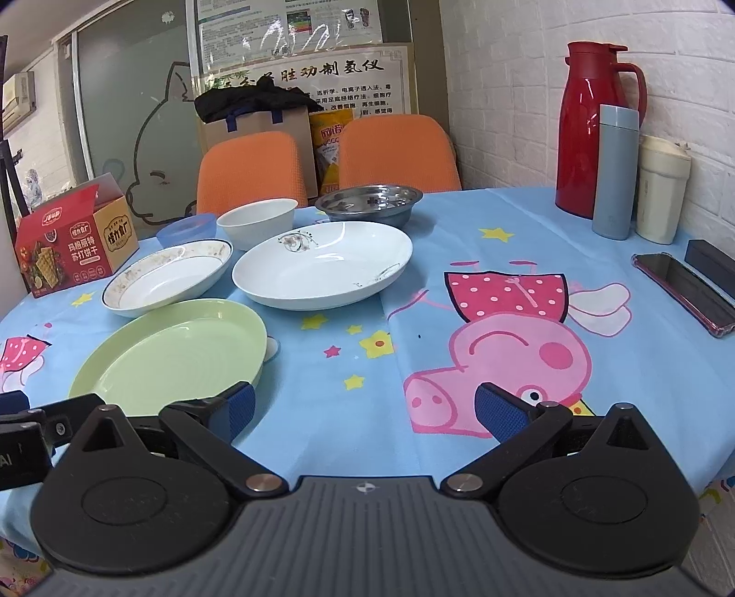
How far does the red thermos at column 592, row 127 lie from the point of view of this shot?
about 0.387 m
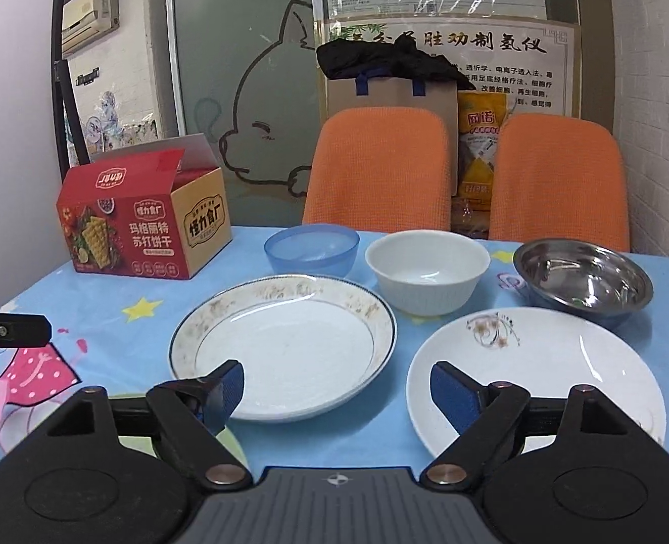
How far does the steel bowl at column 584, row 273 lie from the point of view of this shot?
about 0.315 m
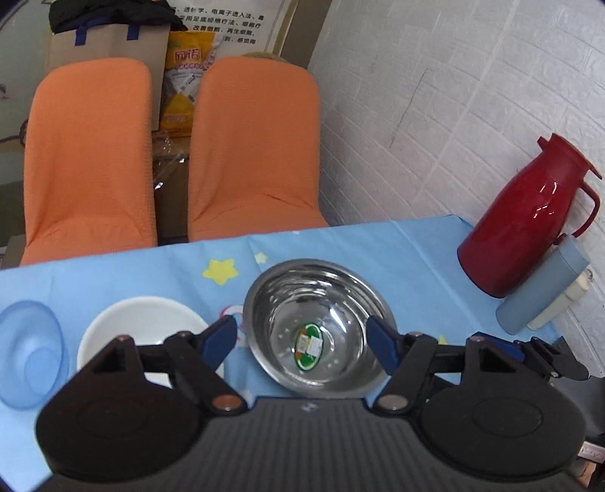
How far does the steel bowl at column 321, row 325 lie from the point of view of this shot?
about 0.261 m
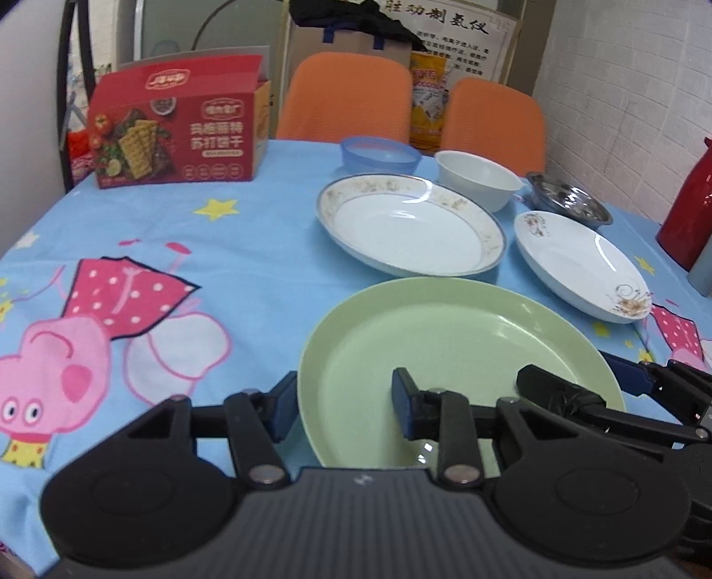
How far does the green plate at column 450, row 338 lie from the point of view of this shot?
about 0.188 m
